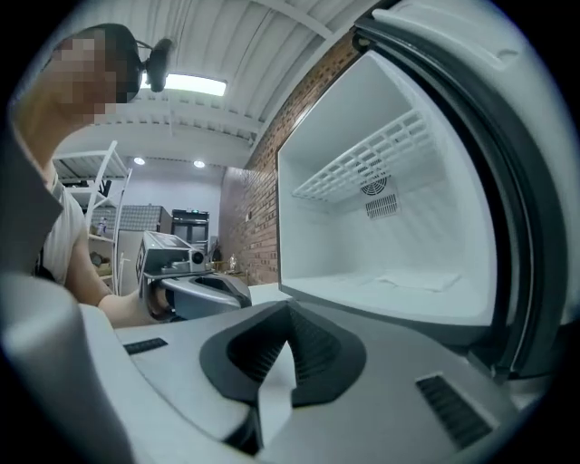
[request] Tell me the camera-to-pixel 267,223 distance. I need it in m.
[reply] 1.28 metres
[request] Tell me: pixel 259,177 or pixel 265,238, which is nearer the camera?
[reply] Pixel 265,238
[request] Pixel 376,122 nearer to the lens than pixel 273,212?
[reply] Yes
